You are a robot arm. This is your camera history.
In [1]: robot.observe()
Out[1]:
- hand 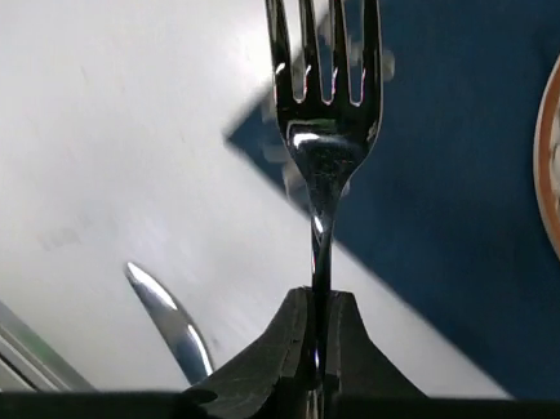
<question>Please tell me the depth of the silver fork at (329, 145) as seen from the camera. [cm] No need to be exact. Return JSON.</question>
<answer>{"answer_cm": 13}</answer>
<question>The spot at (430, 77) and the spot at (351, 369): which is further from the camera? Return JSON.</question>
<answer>{"answer": "spot at (430, 77)"}</answer>
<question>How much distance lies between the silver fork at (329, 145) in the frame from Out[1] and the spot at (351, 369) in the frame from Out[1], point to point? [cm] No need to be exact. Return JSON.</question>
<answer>{"answer_cm": 6}</answer>
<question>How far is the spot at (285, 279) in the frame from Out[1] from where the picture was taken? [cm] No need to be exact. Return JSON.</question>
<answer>{"answer_cm": 31}</answer>
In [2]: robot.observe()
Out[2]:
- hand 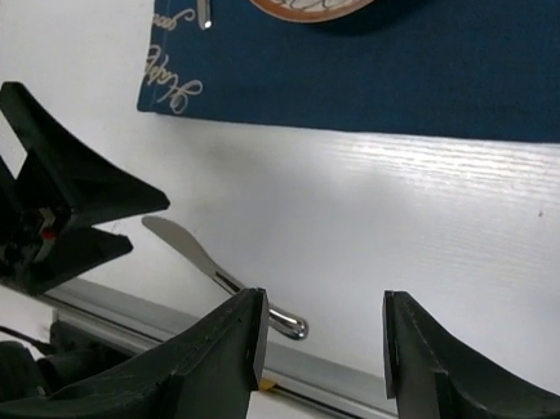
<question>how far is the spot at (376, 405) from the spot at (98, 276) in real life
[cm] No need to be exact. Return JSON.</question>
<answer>{"answer_cm": 36}</answer>
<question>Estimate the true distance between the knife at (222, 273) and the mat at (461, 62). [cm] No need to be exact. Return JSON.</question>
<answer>{"answer_cm": 27}</answer>
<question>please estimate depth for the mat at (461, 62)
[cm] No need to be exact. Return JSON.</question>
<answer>{"answer_cm": 33}</answer>
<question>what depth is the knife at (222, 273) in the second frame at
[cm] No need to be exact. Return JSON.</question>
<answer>{"answer_cm": 47}</answer>
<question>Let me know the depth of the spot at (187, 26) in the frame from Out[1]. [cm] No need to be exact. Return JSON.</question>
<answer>{"answer_cm": 33}</answer>
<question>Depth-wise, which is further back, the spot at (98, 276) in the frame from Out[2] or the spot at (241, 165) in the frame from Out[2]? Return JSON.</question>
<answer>{"answer": "spot at (98, 276) in the frame from Out[2]"}</answer>
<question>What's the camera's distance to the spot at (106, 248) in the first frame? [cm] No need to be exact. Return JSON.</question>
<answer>{"answer_cm": 35}</answer>
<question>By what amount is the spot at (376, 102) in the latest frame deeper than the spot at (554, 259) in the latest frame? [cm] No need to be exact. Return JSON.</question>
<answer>{"answer_cm": 7}</answer>
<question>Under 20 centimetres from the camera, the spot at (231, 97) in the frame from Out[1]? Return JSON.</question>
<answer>{"answer": false}</answer>
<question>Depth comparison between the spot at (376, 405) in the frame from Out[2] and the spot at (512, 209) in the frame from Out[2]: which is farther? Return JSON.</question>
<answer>{"answer": "spot at (376, 405) in the frame from Out[2]"}</answer>
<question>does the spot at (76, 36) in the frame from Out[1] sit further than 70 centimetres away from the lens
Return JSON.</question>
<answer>{"answer": false}</answer>
